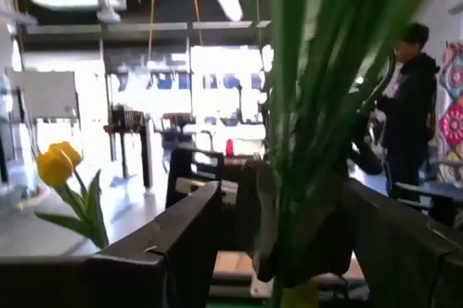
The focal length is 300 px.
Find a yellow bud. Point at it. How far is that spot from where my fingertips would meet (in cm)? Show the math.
Where the fingertips would meet: pixel (282, 196), depth ≈ 11.0 cm
Yellow bud: pixel (54, 164), depth ≈ 33.4 cm
Forward = object depth - fingertip depth = 33.4 - 11.0 = 22.4 cm
Right of the fingertips ≈ -23.4 cm
Down from the fingertips ≈ 0.4 cm
Total distance = sqrt(forward^2 + right^2 + down^2) = sqrt(22.4^2 + (-23.4)^2 + 0.4^2) = 32.4 cm
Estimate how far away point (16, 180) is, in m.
3.757
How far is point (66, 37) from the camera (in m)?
4.336
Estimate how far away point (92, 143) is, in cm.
426.3
